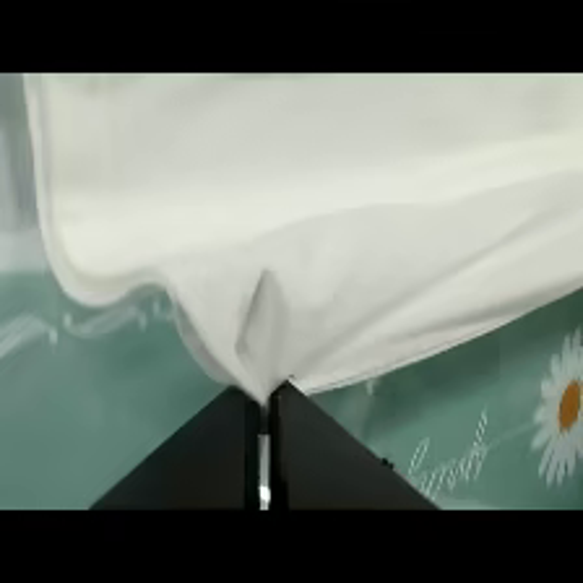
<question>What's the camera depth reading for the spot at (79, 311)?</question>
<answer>Approx. 8.3 inches.</answer>
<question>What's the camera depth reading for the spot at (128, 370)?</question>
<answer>Approx. 8.9 inches.</answer>
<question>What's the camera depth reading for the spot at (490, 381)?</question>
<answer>Approx. 15.4 inches.</answer>
